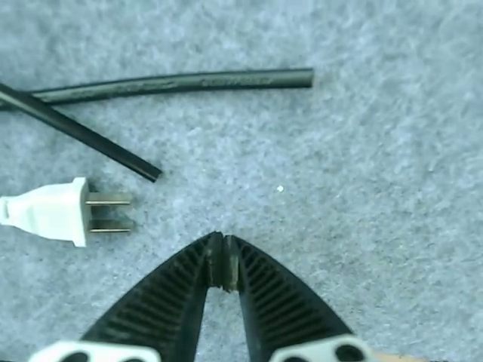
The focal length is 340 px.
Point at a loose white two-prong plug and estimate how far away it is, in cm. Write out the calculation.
Position in the image: (63, 211)
Edge pixels: (65, 183), (65, 240)
Apparent size = 240 − 183 = 57 px
Actual size ≈ 2.0 cm
Depth = focal length × actual size / apparent size = 340 × 2.0 / 57 = 11.9 cm
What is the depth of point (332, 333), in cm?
8.2
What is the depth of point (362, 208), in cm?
12.5
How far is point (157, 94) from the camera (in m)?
0.105
